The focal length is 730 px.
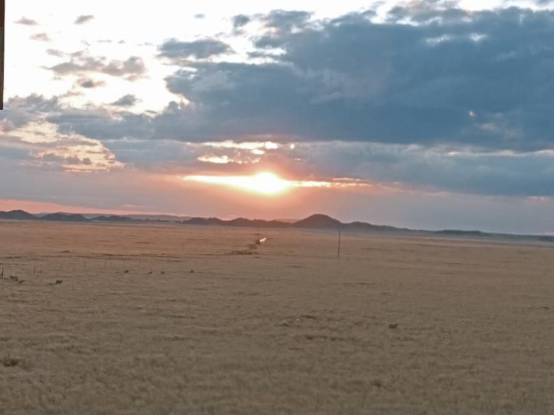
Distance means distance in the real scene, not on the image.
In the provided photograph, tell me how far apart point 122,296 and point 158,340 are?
10.3m

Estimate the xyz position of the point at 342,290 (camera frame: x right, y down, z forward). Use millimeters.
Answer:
(3053, 3864, 33730)

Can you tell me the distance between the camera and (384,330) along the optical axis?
20914mm

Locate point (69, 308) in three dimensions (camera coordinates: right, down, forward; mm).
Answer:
(-6753, 3323, 23987)

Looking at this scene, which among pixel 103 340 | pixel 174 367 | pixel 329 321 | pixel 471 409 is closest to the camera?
pixel 471 409

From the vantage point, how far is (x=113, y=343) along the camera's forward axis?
57.4 ft

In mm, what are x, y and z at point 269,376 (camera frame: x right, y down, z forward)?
(-149, 3270, 13947)

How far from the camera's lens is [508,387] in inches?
532

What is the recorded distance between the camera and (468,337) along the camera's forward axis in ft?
66.3

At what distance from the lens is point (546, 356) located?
17.2m

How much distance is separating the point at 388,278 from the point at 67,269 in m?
18.4

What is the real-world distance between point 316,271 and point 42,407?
35.9 meters

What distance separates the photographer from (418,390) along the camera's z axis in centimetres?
1308

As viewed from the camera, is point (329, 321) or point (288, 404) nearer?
point (288, 404)

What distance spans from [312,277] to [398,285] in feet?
17.7

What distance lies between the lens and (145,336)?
18.7 metres

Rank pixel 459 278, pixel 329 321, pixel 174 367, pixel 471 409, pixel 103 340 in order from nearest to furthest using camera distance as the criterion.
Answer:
pixel 471 409 < pixel 174 367 < pixel 103 340 < pixel 329 321 < pixel 459 278

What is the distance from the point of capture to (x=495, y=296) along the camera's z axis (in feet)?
109

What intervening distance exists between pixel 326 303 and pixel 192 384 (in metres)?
15.0

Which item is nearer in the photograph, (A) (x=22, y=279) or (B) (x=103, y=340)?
(B) (x=103, y=340)

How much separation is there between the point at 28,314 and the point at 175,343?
652 cm

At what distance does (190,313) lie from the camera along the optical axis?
2347 centimetres

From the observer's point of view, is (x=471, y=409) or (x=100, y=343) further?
(x=100, y=343)
